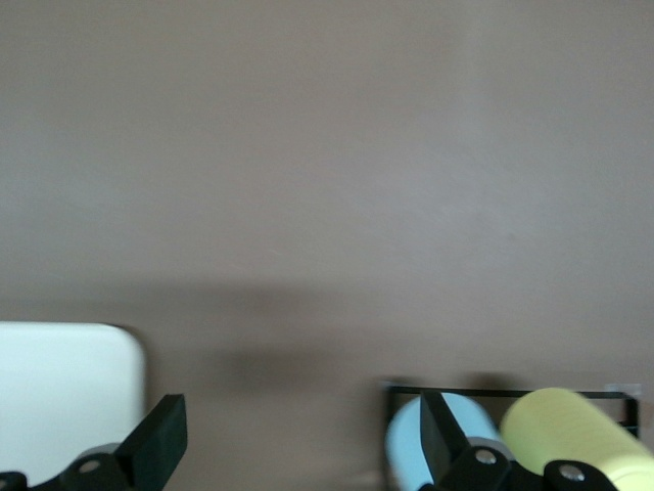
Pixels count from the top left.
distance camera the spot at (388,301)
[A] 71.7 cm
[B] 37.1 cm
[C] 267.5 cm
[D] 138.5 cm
[B]

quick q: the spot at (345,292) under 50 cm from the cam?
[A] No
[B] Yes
[B]

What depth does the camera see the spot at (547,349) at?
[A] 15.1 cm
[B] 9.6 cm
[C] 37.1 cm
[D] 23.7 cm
[C]

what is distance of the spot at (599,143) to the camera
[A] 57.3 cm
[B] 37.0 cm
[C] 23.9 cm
[B]

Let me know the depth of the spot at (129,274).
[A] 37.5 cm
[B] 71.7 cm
[A]

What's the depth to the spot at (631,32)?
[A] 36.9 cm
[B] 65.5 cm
[A]

